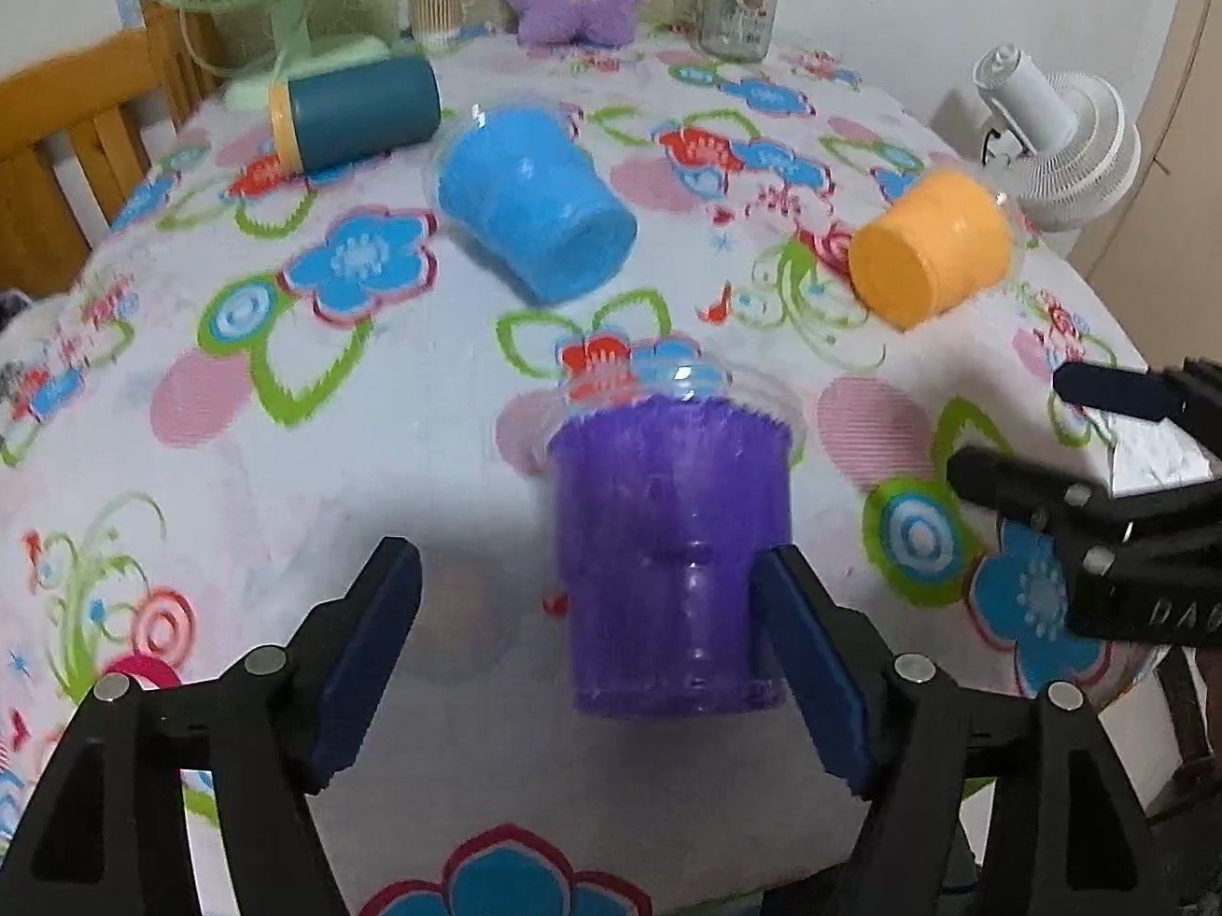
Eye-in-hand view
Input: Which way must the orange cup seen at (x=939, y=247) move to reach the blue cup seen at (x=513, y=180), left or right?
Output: left
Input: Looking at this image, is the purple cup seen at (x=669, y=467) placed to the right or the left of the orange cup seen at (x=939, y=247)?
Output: left
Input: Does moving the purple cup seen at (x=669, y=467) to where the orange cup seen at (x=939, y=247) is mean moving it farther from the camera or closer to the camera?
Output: farther
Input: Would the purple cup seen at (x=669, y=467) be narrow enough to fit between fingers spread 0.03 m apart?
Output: no
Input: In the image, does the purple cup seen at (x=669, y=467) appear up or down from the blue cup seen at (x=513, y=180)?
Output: down
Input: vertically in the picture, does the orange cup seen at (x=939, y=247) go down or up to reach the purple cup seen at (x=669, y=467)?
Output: down
